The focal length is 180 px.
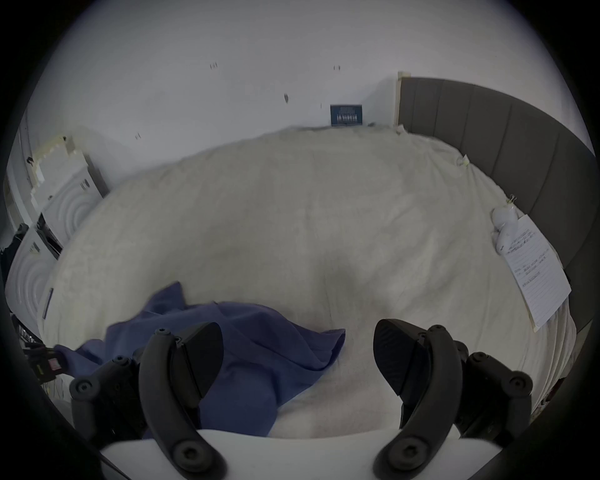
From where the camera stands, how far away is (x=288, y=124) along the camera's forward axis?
2.693ft

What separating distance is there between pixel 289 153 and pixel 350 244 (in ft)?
1.250

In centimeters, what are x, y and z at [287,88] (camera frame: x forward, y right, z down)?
(68.2, -6.6, -76.6)

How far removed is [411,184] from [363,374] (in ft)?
1.136

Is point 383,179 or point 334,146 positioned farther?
point 334,146

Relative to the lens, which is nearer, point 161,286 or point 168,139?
point 161,286

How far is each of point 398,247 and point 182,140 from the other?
3.881 ft

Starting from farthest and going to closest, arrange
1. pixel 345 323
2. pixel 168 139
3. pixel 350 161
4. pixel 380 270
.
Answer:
pixel 168 139, pixel 350 161, pixel 380 270, pixel 345 323

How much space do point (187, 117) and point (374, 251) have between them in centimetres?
112.7

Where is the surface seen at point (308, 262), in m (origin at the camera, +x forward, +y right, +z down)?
(0.227, 0.011, 0.028)

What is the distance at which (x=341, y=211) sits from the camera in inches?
11.14

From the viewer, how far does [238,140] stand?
2.804 ft

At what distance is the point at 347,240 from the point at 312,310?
0.360ft

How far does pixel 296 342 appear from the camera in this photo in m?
0.147

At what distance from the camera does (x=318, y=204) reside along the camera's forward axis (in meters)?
0.301

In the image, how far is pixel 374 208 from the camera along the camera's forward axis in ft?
0.913

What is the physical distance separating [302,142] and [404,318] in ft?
1.970

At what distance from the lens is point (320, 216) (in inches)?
11.05

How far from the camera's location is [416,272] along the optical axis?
0.194 m

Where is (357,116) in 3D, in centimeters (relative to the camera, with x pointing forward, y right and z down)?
(79.3, 31.3, -68.2)

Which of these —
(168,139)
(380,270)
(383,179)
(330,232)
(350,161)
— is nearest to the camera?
(380,270)

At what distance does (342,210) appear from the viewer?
28.5cm
